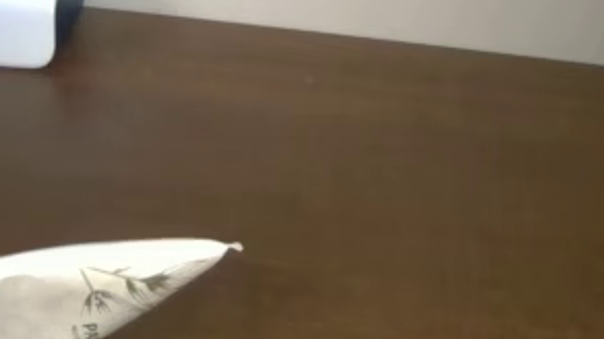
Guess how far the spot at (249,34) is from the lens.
roughly 61.0 centimetres
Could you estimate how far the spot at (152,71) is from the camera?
roughly 53.1 centimetres
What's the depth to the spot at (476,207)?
roughly 42.4 centimetres
